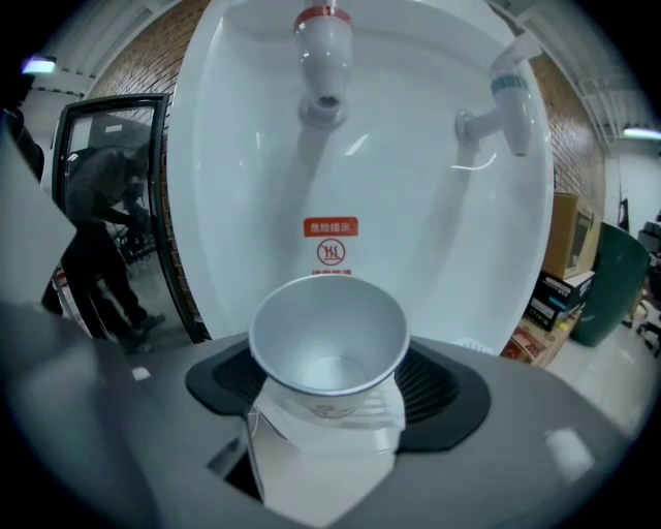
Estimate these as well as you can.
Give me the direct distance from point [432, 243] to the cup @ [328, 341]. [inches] Around 8.9 inches, point to point.
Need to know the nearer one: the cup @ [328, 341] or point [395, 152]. Looks like the cup @ [328, 341].
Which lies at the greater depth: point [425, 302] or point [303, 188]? My answer is point [425, 302].
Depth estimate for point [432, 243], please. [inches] 9.0 inches, roughly.
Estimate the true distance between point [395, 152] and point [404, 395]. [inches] That's roughly 10.5 inches.
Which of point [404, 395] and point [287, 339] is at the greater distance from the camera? Point [287, 339], it's more distant.
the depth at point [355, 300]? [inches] I'd estimate 3.7 inches.
